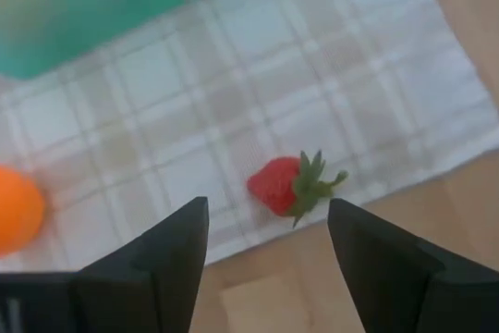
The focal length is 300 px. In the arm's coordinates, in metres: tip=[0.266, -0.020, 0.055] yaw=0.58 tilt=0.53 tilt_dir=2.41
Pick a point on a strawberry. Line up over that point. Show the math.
Strawberry: at (290, 185)
Going straight down, the gripper lands at: (277, 215)
Gap right in the picture ≈ 0.008 m
Gap up in the picture ≈ 0.015 m
Picture right, in the arm's axes = (cos(yaw), sin(yaw)) = (cos(0.58), sin(0.58)) = (0.836, 0.548)
Picture up, in the arm's axes = (-sin(yaw), cos(yaw)) = (-0.548, 0.836)
Move = gap right × picture right + gap up × picture up = 0.008 × (0.836, 0.548) + 0.015 × (-0.548, 0.836) = (-0.002, 0.017) m
Goal = tip + move = (0.266, -0.020) + (-0.002, 0.017) = (0.264, -0.003) m
Length of the move = √((-0.002)² + 0.017²) = 0.017 m
Already lined up (within 0.02 m)? 0.017 < 0.02, so yes
